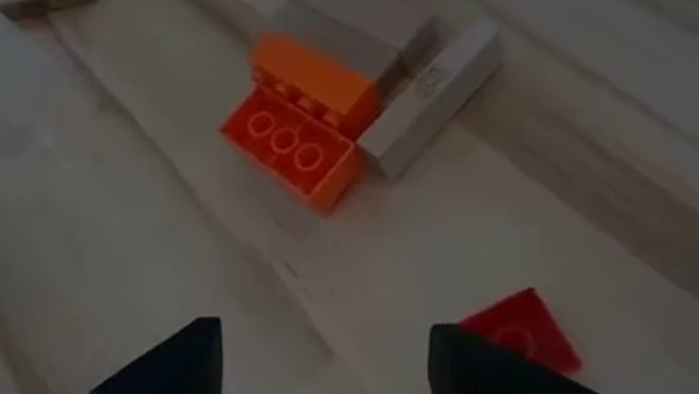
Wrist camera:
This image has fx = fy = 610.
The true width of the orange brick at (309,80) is 1 inch.
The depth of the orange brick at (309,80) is 11 inches.
